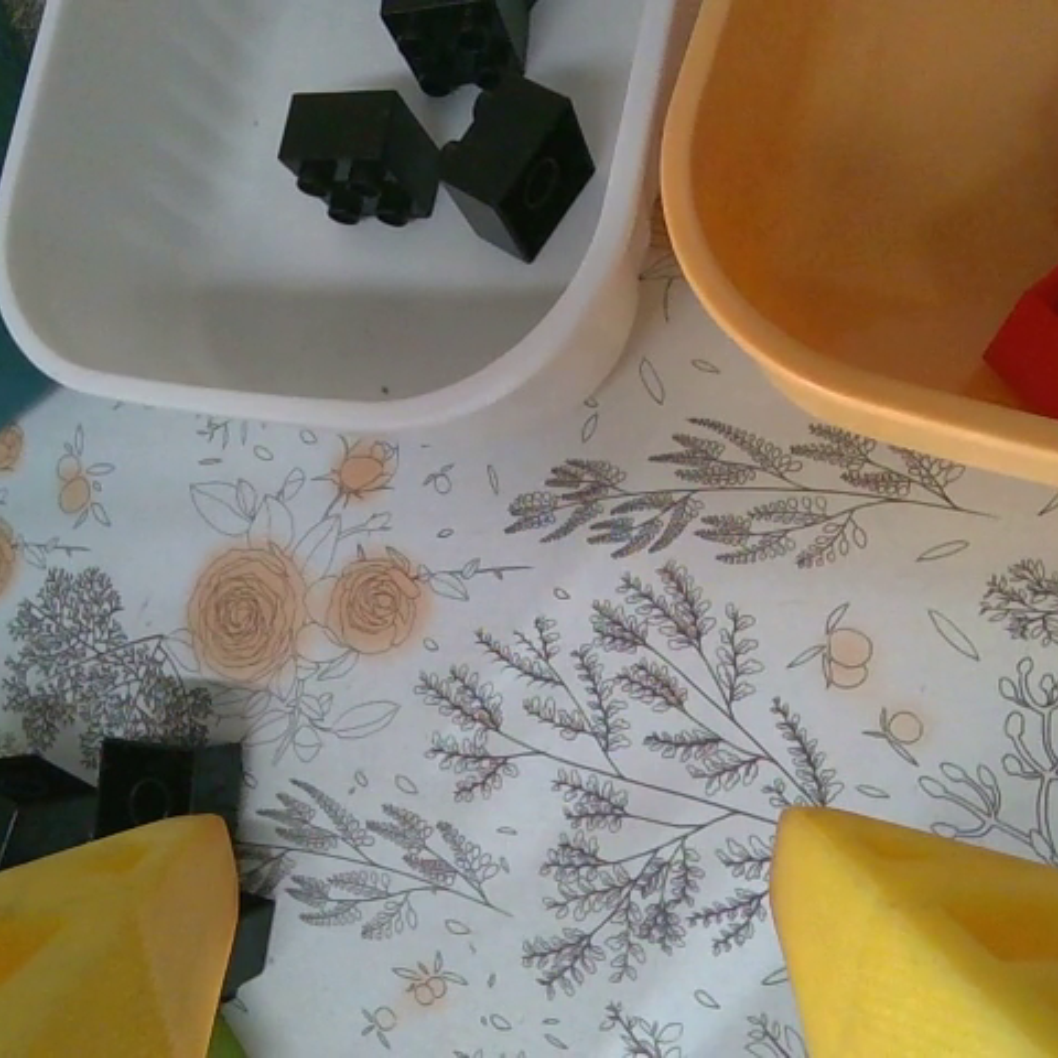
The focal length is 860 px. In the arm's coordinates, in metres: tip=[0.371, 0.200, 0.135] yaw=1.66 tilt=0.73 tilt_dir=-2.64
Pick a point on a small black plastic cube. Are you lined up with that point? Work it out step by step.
Small black plastic cube: pixel (519, 170)
Where the gripper would land if lowered vertically: (672, 781)
Error right in the image: about -0.020 m
Error up in the image: about 0.141 m
Image right, in the arm's axes = (cos(yaw), sin(yaw)) = (cos(1.66), sin(1.66)) = (-0.089, 0.996)
Image up, in the arm's axes = (-sin(yaw), cos(yaw)) = (-0.996, -0.089)
Move = error right * image right + error up * image up = -0.020 * (-0.089, 0.996) + 0.141 * (-0.996, -0.089) = (-0.139, -0.032) m
New position = tip + move = (0.371, 0.200) + (-0.139, -0.032) = (0.232, 0.168) m
Length of the move = sqrt((-0.139)^2 + (-0.032)^2) = 0.143 m
Lined up (within 0.02 m)? 0.143 >= 0.02, so no
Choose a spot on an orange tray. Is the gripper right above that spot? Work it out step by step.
Orange tray: pixel (871, 192)
Where the gripper would land if lowered vertically: (672, 781)
Error right in the image: about 0.058 m
Error up in the image: about 0.135 m
Image right, in the arm's axes = (cos(yaw), sin(yaw)) = (cos(1.66), sin(1.66)) = (-0.089, 0.996)
Image up, in the arm's axes = (-sin(yaw), cos(yaw)) = (-0.996, -0.089)
Move = error right * image right + error up * image up = 0.058 * (-0.089, 0.996) + 0.135 * (-0.996, -0.089) = (-0.140, 0.046) m
New position = tip + move = (0.371, 0.200) + (-0.140, 0.046) = (0.231, 0.246) m
Length of the move = sqrt((-0.140)^2 + 0.046^2) = 0.147 m
Lined up (within 0.02 m)? 0.147 >= 0.02, so no
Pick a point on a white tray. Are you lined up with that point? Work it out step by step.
White tray: pixel (166, 265)
Where the gripper would land if lowered vertically: (672, 781)
Error right in the image: about -0.140 m
Error up in the image: about 0.152 m
Image right, in the arm's axes = (cos(yaw), sin(yaw)) = (cos(1.66), sin(1.66)) = (-0.089, 0.996)
Image up, in the arm's axes = (-sin(yaw), cos(yaw)) = (-0.996, -0.089)
Move = error right * image right + error up * image up = -0.140 * (-0.089, 0.996) + 0.152 * (-0.996, -0.089) = (-0.139, -0.153) m
New position = tip + move = (0.371, 0.200) + (-0.139, -0.153) = (0.232, 0.047) m
Length of the move = sqrt((-0.139)^2 + (-0.153)^2) = 0.207 m
Lined up (within 0.02 m)? 0.207 >= 0.02, so no
